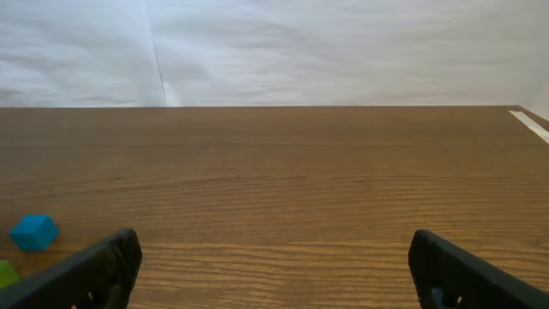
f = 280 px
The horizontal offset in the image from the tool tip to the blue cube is 26 centimeters left.
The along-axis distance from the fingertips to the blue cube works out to 14 centimeters.
